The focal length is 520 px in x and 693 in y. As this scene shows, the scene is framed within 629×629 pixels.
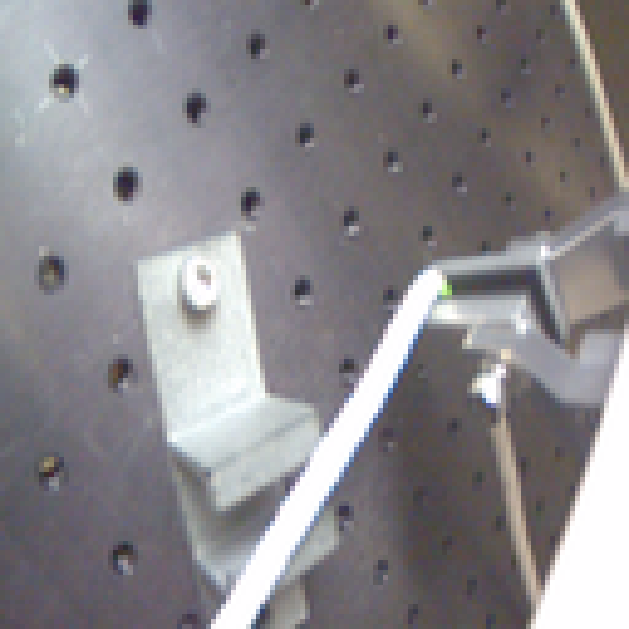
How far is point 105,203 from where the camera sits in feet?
0.39

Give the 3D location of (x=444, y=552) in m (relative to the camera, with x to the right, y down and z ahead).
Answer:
(0.049, 0.069, 0.191)

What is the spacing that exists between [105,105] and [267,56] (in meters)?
0.05

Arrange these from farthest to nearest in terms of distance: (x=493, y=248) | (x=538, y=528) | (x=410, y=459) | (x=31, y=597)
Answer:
(x=538, y=528) → (x=493, y=248) → (x=410, y=459) → (x=31, y=597)

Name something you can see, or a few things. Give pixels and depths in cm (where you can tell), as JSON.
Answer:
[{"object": "fixture", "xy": [208, 371], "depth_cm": 13.3}, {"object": "cable", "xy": [346, 444]}]

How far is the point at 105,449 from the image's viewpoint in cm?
11.8

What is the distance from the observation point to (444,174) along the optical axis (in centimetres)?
18.8

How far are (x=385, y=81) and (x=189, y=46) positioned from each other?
0.07 metres

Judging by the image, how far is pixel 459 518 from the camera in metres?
0.20

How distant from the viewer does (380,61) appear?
0.557ft

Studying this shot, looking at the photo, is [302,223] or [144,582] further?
[302,223]

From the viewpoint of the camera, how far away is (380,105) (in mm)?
170

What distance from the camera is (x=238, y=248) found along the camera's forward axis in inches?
5.44

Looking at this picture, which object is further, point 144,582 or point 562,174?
point 562,174

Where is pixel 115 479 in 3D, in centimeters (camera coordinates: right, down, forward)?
(-5.1, 3.0, 11.9)

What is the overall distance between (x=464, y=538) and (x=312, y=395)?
3.56 inches

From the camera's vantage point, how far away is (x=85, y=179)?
11.5cm

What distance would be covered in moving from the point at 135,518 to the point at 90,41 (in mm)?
91
